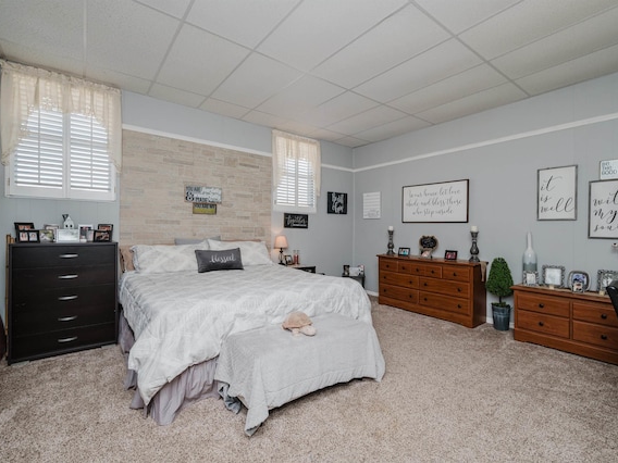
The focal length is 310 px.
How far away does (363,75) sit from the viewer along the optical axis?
11.0 ft

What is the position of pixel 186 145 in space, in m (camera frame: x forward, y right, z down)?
(4.30, -1.69, -1.19)

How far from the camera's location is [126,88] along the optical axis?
377cm

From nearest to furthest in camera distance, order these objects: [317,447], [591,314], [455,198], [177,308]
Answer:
[317,447], [177,308], [591,314], [455,198]

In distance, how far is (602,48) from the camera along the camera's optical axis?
2805 millimetres

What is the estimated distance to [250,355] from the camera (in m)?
2.04

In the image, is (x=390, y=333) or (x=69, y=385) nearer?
(x=69, y=385)

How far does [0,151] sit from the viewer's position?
3122 millimetres

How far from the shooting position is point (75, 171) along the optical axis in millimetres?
3521

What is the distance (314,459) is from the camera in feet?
5.55

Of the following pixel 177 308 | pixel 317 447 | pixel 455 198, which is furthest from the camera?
pixel 455 198

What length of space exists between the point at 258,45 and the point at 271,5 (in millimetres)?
529

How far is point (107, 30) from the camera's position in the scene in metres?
2.63

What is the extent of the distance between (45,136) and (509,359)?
534 centimetres

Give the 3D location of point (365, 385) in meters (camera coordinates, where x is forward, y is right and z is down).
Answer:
(2.49, 0.45, 1.22)

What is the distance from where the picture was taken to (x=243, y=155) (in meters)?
4.83

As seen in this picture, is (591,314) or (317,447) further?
(591,314)

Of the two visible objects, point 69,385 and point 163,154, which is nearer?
point 69,385

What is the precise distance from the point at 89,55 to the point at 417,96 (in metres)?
3.57

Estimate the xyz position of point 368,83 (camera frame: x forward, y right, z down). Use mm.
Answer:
(3523, 667, -1671)

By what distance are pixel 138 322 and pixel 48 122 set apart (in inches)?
103

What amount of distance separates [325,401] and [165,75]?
358 cm

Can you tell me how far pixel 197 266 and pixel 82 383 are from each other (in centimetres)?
154
